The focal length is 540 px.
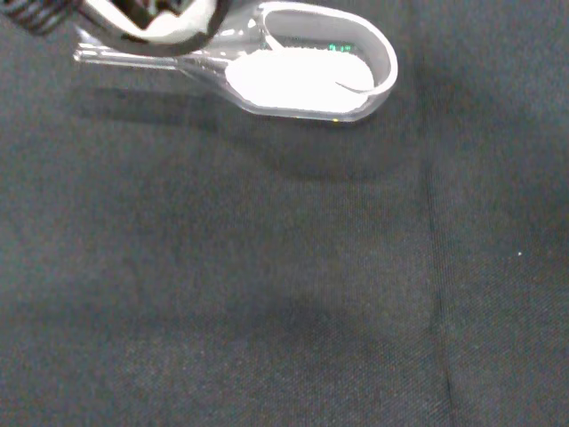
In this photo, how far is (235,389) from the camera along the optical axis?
142mm

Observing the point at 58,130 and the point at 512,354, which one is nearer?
the point at 512,354

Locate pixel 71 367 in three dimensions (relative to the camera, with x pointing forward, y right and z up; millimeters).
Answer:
(144, -56, -40)

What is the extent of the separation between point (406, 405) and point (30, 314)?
0.104 metres

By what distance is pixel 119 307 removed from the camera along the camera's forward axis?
15.2 centimetres

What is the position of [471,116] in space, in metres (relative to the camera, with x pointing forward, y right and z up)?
(0.186, 0.063, 0.033)

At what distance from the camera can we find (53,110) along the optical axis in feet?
0.599

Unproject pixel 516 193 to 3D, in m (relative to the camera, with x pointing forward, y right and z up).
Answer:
(0.172, 0.072, 0.007)

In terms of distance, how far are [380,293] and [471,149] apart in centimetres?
6.1

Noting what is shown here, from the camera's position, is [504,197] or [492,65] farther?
[492,65]

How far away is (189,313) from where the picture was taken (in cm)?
15.1

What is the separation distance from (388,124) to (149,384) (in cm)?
11.0

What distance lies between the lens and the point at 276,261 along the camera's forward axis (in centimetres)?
15.9

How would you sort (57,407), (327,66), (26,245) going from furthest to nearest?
1. (327,66)
2. (26,245)
3. (57,407)

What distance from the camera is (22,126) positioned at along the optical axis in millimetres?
179

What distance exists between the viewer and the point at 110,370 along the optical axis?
143 millimetres

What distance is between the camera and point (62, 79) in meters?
0.189

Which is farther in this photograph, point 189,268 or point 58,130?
point 58,130

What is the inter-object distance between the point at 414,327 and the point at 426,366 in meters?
0.011

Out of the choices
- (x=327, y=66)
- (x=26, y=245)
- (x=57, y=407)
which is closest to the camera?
(x=57, y=407)

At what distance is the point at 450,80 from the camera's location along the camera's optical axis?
19.3 cm

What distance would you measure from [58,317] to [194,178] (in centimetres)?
5.6

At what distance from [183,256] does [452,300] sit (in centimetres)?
7.9
